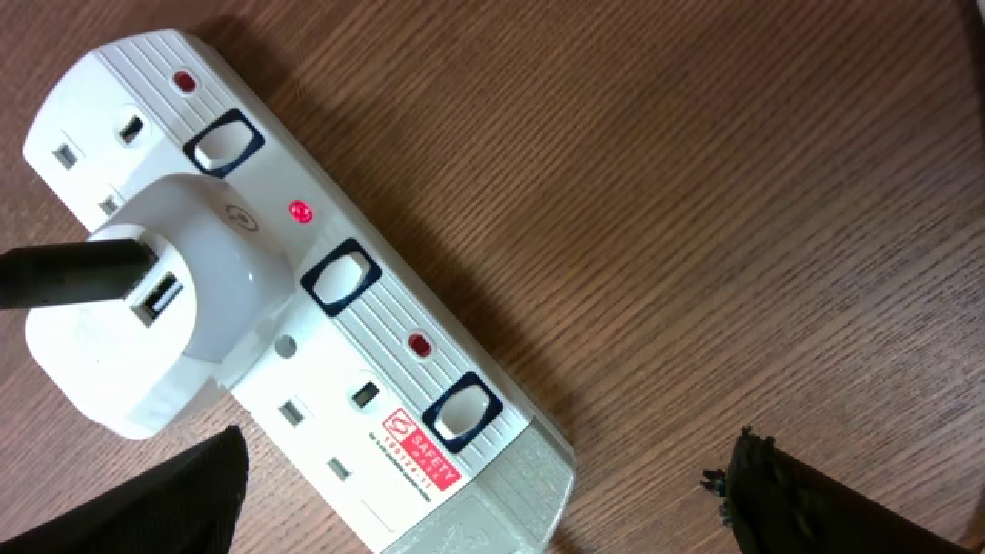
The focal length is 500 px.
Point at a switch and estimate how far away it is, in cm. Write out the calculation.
Position in the image: (343, 276)
Opposite edges: (319, 299), (363, 256)
Size in the image = sqrt((363 - 319)^2 + (299 - 256)^2) = 62 px
Actual size ≈ 1.8 cm
Depth = focal length * actual size / size in the image = 500 * 1.8 / 62 = 14.5 cm
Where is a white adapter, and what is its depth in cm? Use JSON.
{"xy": [279, 313], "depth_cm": 13.8}
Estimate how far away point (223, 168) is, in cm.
14.9
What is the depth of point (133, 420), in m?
0.129
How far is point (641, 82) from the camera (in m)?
0.152
